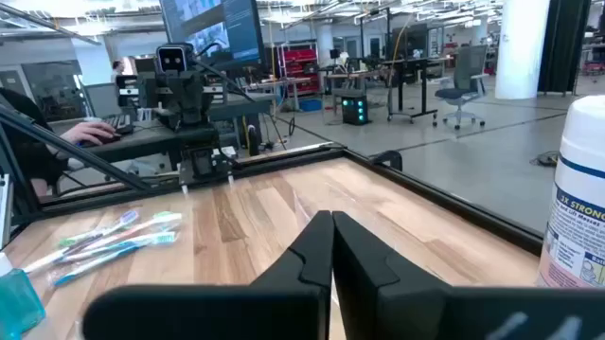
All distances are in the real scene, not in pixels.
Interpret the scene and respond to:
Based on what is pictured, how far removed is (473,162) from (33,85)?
20.053 feet

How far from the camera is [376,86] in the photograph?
6229mm

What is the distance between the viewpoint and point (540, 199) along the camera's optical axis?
232.5 centimetres

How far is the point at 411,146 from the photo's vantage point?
390.3cm

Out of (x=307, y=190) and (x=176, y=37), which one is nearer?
(x=307, y=190)

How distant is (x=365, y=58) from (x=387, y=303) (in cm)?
578.5

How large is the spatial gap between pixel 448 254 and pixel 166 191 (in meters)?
0.599

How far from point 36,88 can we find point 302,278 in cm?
617.3

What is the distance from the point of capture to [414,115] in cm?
515.5

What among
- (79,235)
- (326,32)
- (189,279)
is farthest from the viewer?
(326,32)

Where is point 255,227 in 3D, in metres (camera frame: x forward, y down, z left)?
(0.518, 0.098, 0.080)

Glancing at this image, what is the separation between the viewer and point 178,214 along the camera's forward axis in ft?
1.939

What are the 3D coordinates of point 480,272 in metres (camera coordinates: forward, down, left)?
(0.360, 0.121, -0.211)

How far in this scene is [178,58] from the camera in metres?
0.546

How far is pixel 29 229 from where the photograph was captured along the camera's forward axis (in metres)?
0.597

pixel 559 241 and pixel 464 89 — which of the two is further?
pixel 464 89

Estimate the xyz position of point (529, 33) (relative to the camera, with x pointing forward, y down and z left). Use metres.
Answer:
(4.936, -2.217, -3.694)

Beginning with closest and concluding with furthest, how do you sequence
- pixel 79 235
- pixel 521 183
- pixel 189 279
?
pixel 189 279 → pixel 79 235 → pixel 521 183

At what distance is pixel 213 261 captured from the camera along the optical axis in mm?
437

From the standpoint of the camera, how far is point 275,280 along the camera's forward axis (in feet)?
0.194

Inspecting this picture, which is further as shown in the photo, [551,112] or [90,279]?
[551,112]

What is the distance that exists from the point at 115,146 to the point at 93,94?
407.8cm

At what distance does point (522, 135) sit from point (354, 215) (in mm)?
4324
